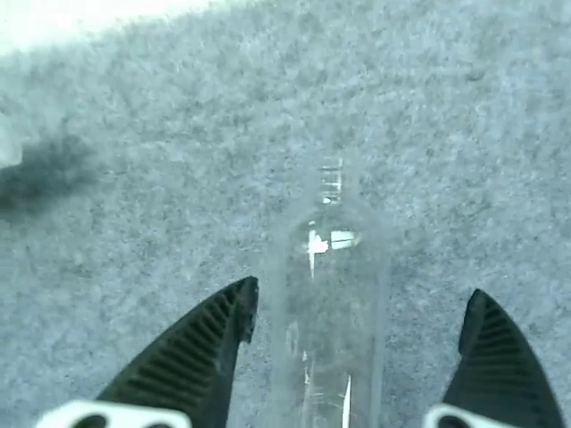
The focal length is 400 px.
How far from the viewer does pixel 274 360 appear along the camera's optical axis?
0.560 feet

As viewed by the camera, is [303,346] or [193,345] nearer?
[193,345]

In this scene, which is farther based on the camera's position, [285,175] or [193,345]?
[285,175]

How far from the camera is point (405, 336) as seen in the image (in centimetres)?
17.0

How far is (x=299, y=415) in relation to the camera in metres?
0.18

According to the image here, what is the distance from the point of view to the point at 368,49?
138 mm

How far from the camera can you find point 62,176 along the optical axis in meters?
0.15

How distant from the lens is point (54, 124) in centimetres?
14.2

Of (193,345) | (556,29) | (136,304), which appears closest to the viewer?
(193,345)

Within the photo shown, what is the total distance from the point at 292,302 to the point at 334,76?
8.8cm

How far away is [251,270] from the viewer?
0.16 m

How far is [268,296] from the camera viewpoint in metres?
0.16

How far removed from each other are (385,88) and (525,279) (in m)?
0.10

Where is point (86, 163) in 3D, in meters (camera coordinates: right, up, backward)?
(-0.076, 0.018, -0.146)

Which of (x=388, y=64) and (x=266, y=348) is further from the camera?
(x=266, y=348)

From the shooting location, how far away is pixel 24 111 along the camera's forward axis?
0.14m

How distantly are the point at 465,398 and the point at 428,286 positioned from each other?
3.42 inches

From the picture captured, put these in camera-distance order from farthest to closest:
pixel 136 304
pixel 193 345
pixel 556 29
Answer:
1. pixel 136 304
2. pixel 556 29
3. pixel 193 345

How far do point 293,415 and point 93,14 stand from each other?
175mm

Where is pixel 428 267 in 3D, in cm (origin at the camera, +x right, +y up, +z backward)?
(5.3, -2.1, -16.1)

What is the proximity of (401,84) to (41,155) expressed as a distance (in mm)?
131

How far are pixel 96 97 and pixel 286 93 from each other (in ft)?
0.22

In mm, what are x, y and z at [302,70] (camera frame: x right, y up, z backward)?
(2, 50, -139)
